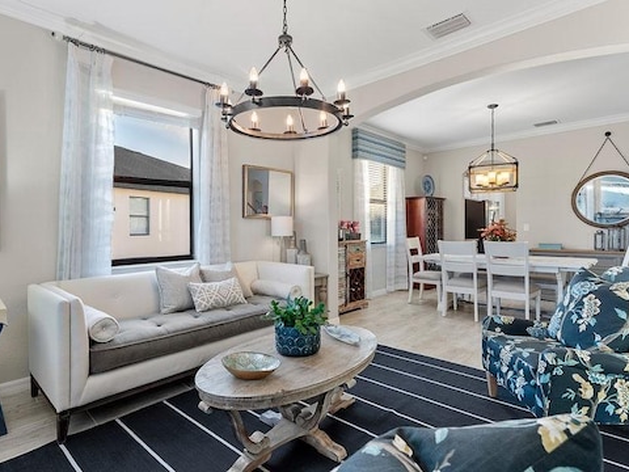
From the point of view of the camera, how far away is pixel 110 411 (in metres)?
2.39

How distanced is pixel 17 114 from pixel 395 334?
391 cm

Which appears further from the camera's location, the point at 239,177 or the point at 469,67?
the point at 239,177

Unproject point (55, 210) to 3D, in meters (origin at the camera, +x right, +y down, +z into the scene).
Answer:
(-2.04, -0.20, 2.86)

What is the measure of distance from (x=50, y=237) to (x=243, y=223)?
189 cm

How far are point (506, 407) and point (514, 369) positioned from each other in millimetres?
502

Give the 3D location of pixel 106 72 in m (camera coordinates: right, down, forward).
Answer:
(-1.74, -1.37, 3.06)

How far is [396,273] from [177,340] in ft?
15.9

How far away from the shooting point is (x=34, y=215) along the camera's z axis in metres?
2.76

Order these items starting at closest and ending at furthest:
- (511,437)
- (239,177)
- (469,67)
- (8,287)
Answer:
1. (511,437)
2. (8,287)
3. (469,67)
4. (239,177)

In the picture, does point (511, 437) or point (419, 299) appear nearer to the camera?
point (511, 437)

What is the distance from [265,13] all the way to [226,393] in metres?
2.65

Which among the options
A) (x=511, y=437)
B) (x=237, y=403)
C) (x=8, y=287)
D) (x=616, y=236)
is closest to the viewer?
(x=511, y=437)

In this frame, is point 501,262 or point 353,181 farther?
point 353,181

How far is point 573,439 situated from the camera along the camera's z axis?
1.84ft

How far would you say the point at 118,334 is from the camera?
2.37 metres

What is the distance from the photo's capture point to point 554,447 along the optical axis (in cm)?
55

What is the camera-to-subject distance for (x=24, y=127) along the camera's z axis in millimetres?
2699

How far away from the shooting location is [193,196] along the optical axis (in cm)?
389

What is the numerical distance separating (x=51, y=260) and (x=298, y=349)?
7.14ft

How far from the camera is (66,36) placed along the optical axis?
9.42ft

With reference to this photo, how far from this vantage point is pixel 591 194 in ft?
18.8

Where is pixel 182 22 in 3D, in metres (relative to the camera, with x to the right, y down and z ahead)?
(-1.05, -1.69, 2.91)
